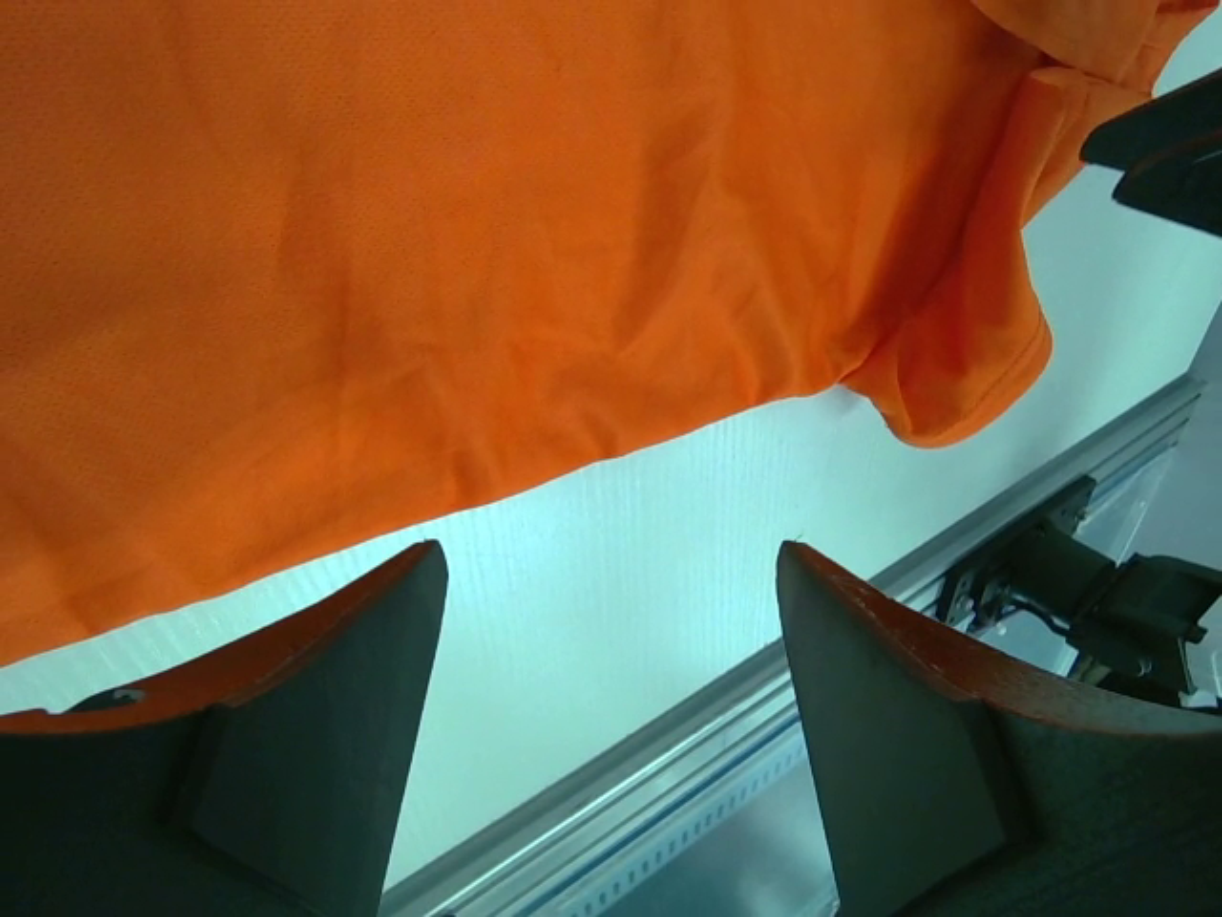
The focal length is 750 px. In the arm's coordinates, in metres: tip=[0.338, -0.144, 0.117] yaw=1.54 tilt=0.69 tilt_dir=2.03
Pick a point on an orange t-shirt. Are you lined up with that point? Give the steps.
Orange t-shirt: at (358, 268)
Going straight down, the gripper lands at: (410, 378)
Error right in the image ≈ -0.009 m
Error up in the image ≈ 0.034 m
Image right, in the arm's axes = (cos(yaw), sin(yaw)) = (cos(1.54), sin(1.54)) = (0.031, 1.000)
Image up, in the arm's axes = (-sin(yaw), cos(yaw)) = (-1.000, 0.031)
Move = error right * image right + error up * image up = -0.009 * (0.031, 1.000) + 0.034 * (-1.000, 0.031) = (-0.034, -0.008) m
Target = tip + move = (0.338, -0.144) + (-0.034, -0.008) = (0.304, -0.152) m
Length of the move = sqrt((-0.034)^2 + (-0.008)^2) = 0.035 m
Lined up (within 0.02 m)? 0.035 >= 0.02, so no
